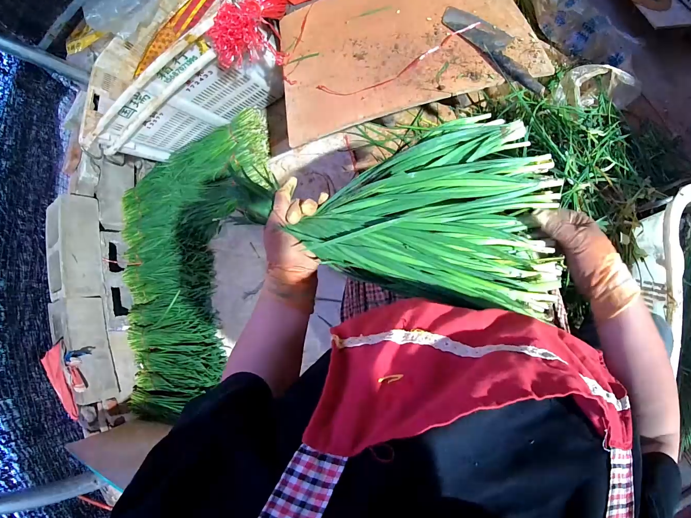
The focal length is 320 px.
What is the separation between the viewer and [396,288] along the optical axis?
33.1 centimetres

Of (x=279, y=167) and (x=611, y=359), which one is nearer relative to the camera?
(x=611, y=359)

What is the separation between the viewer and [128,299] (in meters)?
1.113

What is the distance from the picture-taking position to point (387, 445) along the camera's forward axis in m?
0.143

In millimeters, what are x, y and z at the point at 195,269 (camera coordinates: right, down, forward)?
(-503, 39, 985)

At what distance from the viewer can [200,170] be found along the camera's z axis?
0.969 metres

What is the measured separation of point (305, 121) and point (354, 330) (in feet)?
1.690

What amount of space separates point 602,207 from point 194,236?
1.128 m

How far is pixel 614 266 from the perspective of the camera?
0.765ft

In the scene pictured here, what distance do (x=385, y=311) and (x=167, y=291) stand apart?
1.066m

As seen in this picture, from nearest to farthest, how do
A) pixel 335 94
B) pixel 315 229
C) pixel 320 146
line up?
pixel 315 229
pixel 335 94
pixel 320 146

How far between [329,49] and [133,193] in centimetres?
99.1

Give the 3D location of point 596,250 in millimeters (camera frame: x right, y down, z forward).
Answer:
(251, -4, 246)

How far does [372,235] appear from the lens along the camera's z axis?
0.327 meters

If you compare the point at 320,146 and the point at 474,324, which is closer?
the point at 474,324

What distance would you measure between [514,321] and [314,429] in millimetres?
161

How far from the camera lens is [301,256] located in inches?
14.86

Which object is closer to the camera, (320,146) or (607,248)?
(607,248)

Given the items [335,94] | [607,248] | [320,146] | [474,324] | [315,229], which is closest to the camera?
[474,324]

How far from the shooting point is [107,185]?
1046mm

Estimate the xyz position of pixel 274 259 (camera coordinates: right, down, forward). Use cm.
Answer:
(-8.5, 0.1, 37.7)

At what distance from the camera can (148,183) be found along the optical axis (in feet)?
3.435

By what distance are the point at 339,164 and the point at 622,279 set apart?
738 millimetres
